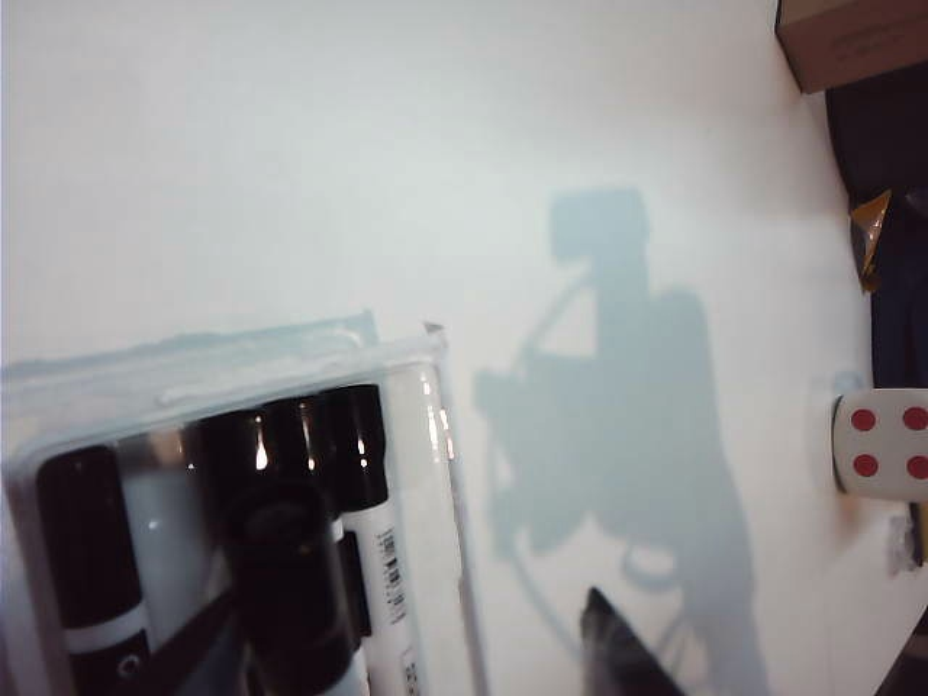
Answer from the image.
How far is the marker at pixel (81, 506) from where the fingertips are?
Around 6.8cm.

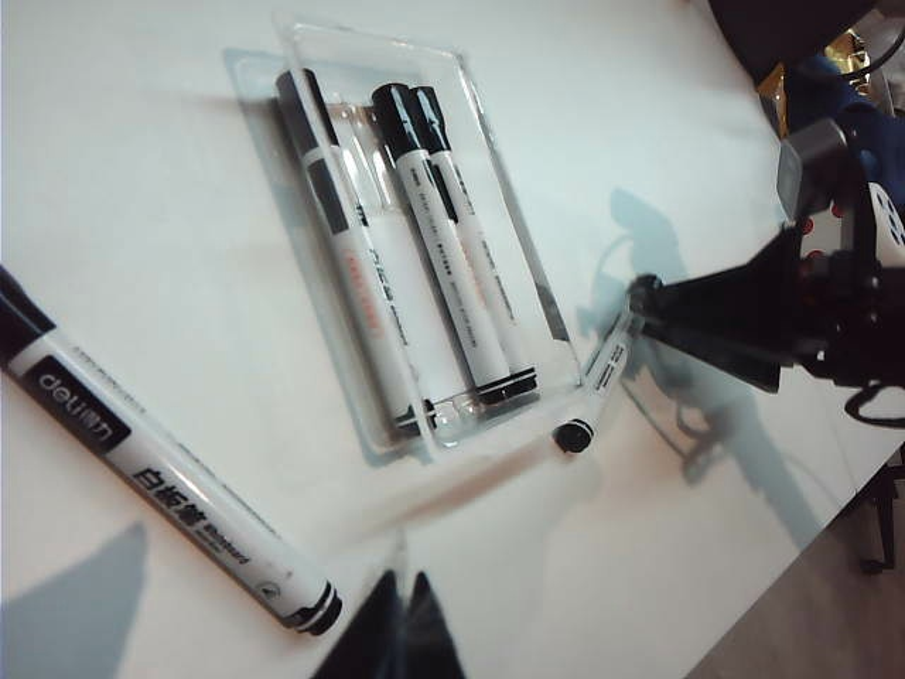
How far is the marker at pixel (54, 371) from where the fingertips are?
Around 11.9cm.

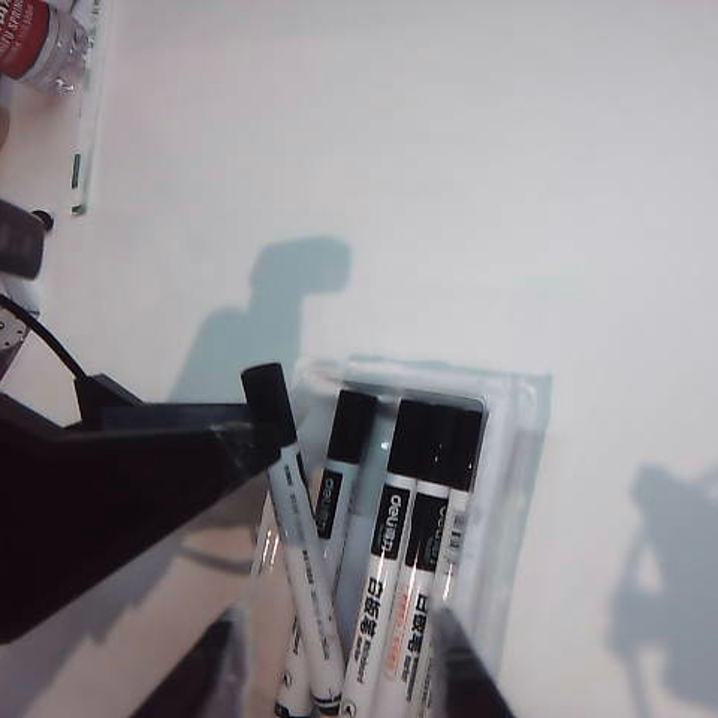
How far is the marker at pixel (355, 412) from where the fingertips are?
Around 20.2cm.

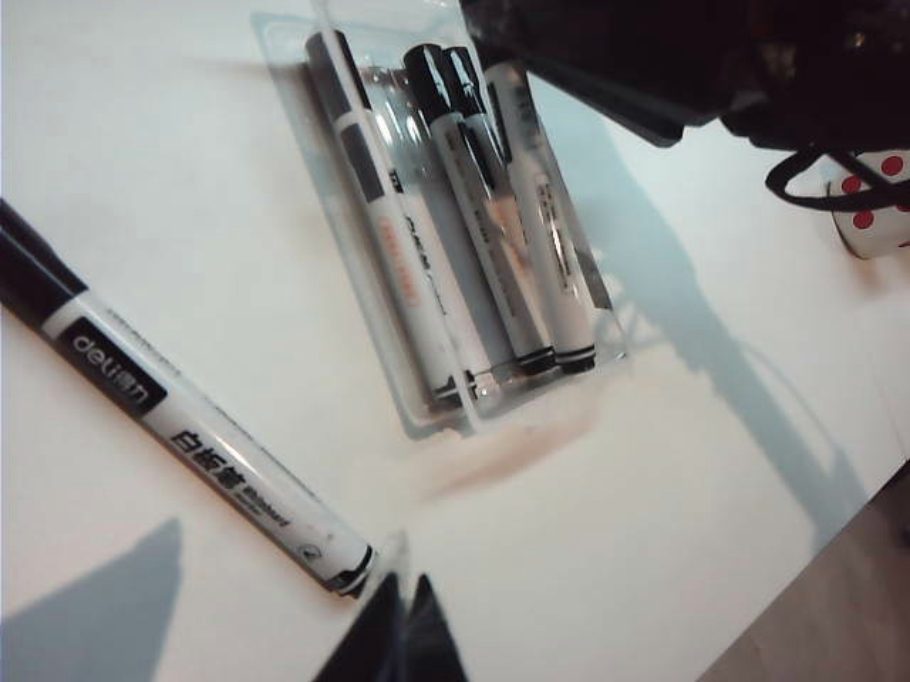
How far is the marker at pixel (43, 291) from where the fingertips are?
Around 12.3cm.

